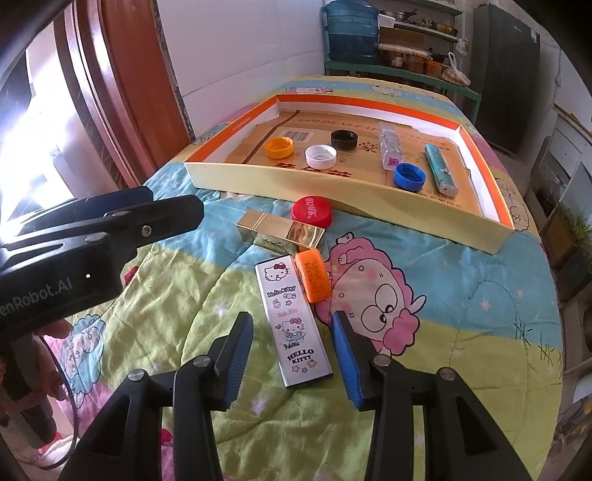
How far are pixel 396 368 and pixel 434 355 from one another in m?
0.06

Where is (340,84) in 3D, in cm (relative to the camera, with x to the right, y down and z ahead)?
(12.6, -46.9, 46.9)

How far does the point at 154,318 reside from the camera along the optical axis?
5.39 inches

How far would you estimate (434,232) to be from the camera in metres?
0.15

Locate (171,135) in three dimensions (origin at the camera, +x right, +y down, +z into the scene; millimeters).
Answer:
(-188, -190, 276)

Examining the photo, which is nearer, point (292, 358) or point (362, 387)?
point (362, 387)

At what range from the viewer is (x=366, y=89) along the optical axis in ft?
1.39

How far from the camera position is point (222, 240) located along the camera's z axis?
170mm

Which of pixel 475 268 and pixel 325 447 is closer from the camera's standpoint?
pixel 325 447

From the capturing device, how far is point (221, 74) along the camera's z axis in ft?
1.01

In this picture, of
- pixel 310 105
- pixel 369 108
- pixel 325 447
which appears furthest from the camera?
pixel 310 105

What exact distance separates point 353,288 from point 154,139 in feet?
1.08

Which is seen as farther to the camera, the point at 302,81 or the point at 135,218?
the point at 302,81

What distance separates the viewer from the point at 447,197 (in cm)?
17.8

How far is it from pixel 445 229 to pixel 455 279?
0.131 feet

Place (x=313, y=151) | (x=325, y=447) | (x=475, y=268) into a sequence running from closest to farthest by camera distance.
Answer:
(x=325, y=447)
(x=475, y=268)
(x=313, y=151)

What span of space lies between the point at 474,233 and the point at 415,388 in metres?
0.14

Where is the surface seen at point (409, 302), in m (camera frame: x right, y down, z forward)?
(0.073, 0.027, 0.127)

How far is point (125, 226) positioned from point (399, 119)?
0.36m

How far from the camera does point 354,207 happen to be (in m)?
0.17

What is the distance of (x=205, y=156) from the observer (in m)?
0.21

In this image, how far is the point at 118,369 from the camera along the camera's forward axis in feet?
0.37

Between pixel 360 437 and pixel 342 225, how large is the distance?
0.14 meters
